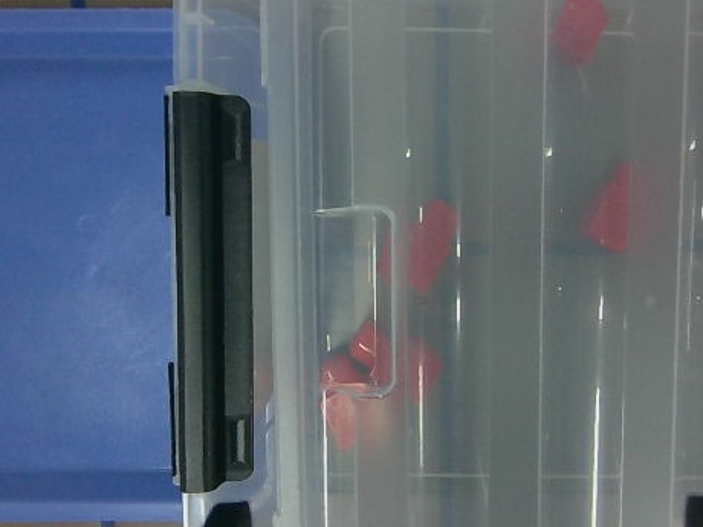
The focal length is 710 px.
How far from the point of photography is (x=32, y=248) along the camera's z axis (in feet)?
1.63

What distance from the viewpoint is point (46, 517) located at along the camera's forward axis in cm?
50.3

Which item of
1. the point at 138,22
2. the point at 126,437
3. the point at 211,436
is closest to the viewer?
the point at 211,436

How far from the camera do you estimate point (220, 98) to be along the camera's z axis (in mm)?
312

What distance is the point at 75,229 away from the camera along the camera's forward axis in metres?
0.49

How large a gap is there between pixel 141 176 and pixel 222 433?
0.731 feet

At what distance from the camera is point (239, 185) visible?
318 millimetres

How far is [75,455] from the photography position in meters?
0.51

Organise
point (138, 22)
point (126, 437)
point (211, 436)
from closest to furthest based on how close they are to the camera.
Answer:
point (211, 436) → point (138, 22) → point (126, 437)

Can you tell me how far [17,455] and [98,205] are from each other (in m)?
0.19

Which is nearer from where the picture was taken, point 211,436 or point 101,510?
point 211,436

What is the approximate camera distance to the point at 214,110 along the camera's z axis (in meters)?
0.31

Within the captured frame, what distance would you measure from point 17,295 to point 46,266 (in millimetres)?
29

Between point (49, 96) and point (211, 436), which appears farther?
point (49, 96)

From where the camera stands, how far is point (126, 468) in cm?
51.2

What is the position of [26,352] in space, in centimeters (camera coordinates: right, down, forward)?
(-22.2, 6.1, 50.5)

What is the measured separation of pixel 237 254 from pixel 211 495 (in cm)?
11.1

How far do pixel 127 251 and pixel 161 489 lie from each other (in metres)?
0.17

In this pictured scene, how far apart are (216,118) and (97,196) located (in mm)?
211

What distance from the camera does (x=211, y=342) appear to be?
0.32 meters

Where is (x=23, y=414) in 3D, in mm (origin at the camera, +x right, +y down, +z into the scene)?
(-226, 105, 511)

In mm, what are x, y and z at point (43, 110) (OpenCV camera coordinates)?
(-203, -101, 485)

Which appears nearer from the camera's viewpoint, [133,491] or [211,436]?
[211,436]
